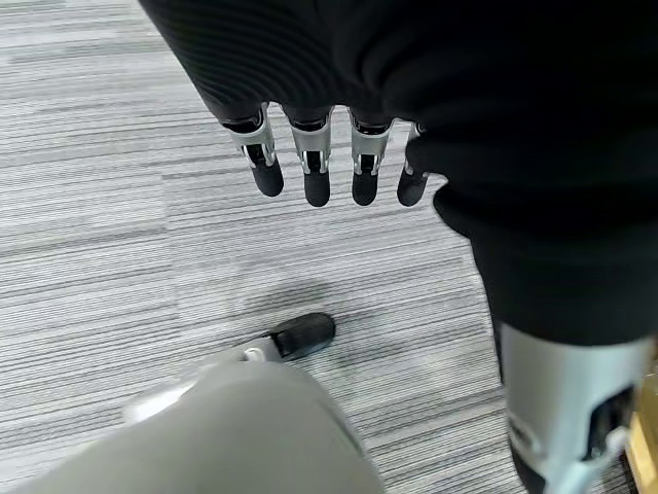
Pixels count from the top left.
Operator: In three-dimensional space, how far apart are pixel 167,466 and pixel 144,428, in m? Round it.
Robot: 0.04 meters
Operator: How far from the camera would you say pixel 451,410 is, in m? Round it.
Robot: 0.54 meters
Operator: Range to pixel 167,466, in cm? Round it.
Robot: 13 centimeters
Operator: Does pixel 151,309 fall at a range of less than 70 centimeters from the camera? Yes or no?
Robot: yes
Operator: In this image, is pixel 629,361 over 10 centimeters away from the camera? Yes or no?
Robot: no
